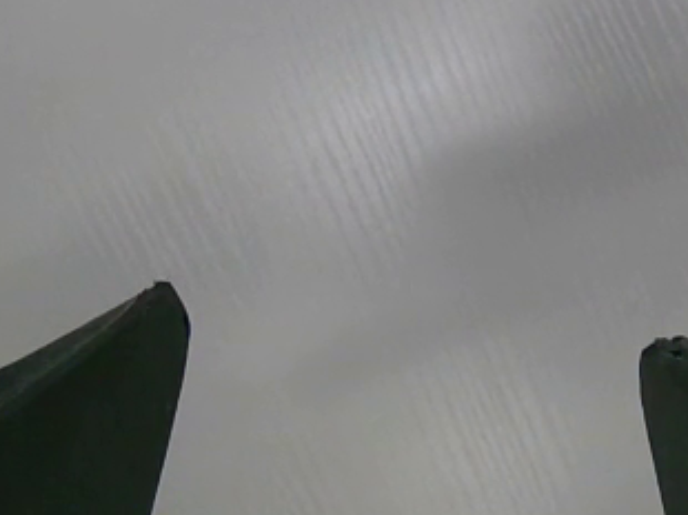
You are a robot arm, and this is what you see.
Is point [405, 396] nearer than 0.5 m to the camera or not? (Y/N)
Y.
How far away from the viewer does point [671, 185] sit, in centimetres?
25.1 cm.
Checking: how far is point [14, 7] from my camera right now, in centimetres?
28.9 cm.
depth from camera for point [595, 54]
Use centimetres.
24.8 cm.
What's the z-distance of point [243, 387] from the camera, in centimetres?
29.8 cm.
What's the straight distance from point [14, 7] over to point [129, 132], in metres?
0.054 m.
